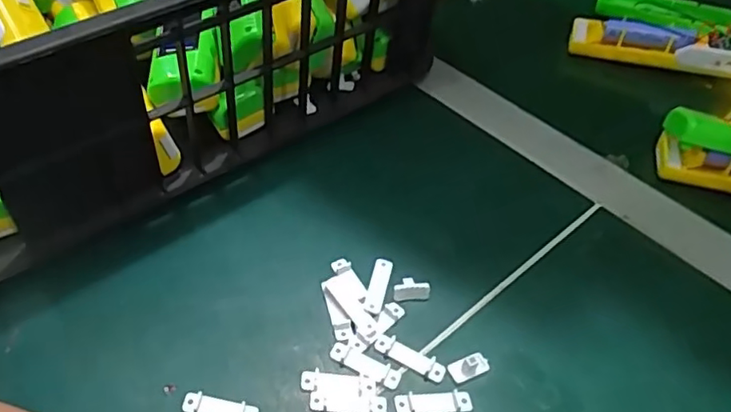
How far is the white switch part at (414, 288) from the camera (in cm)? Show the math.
Edge pixels: (393, 291), (430, 288)
True size ≈ 2.1 cm
Apparent size = √((430 − 393)² + (291 − 288)²) = 37 px
Focal length ≈ 580 px
Distance from the camera = focal length × true size / apparent size = 580 × 2.1 / 37 = 32.9 cm
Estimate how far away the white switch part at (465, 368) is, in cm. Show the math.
Edge pixels: (450, 377), (487, 360)
True size ≈ 2.1 cm
Apparent size = √((487 − 450)² + (377 − 360)²) = 41 px
Distance from the camera = focal length × true size / apparent size = 580 × 2.1 / 41 = 29.7 cm
